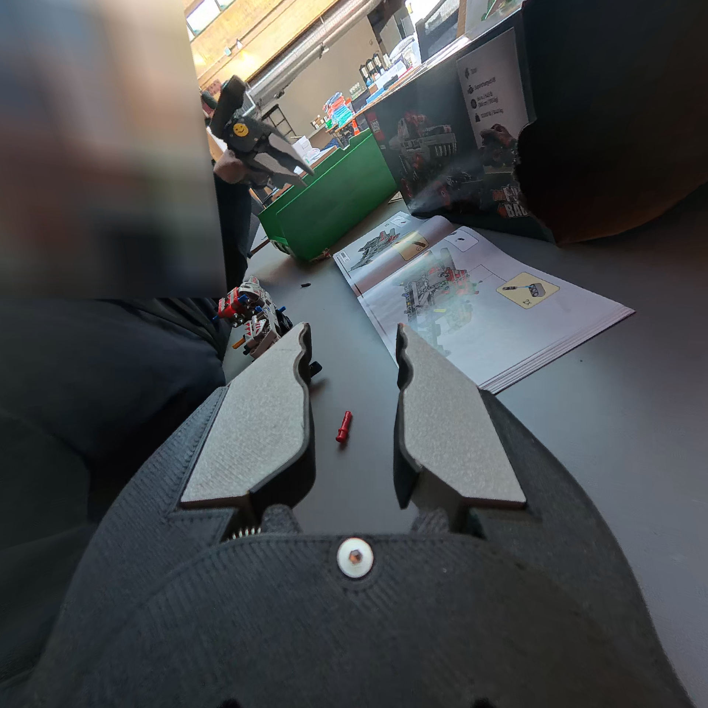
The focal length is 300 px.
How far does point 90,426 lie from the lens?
0.885 feet

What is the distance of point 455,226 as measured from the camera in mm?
342

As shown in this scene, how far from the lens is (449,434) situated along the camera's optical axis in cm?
7.8

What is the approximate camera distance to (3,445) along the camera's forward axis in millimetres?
208

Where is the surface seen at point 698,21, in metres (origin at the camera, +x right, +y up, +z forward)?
(0.166, 0.160, 0.143)

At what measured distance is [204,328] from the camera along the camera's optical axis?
45.1 centimetres

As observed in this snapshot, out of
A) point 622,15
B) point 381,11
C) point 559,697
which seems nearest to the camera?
point 559,697

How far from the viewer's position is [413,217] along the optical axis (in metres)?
0.425

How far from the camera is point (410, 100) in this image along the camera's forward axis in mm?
270

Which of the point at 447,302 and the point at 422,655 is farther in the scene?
the point at 447,302

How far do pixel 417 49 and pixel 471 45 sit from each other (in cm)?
427.5

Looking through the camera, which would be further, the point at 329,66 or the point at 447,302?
the point at 329,66

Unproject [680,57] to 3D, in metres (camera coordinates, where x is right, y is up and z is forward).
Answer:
(0.173, 0.157, 0.157)

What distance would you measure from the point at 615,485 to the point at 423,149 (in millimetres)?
319

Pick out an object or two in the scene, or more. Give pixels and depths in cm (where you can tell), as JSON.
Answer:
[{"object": "grey table", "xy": [613, 440], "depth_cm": 12.9}, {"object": "open instruction booklet", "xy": [479, 306], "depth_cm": 23.0}, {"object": "half-built model", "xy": [251, 318]}, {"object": "red pin", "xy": [343, 426], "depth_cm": 21.6}]

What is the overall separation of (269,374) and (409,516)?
0.112 meters

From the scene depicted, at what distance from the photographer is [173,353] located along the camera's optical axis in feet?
1.194

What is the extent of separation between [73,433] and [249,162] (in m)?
0.505
